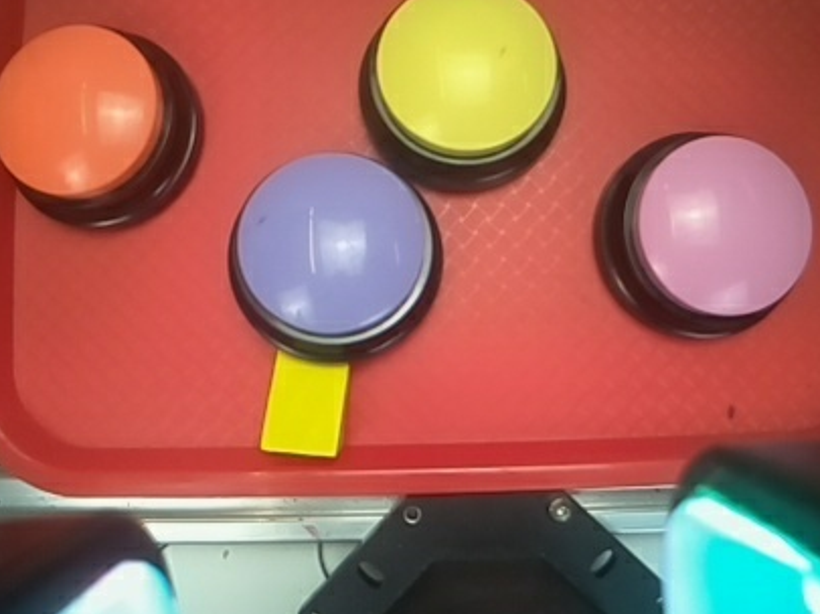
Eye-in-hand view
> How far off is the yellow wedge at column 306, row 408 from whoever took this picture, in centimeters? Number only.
26.8
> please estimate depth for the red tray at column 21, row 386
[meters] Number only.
0.280
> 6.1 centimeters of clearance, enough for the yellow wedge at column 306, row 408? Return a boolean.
true
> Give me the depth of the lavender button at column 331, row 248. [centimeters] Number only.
25.2
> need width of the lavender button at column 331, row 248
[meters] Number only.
0.080
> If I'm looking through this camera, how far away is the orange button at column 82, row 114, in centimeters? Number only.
25.3
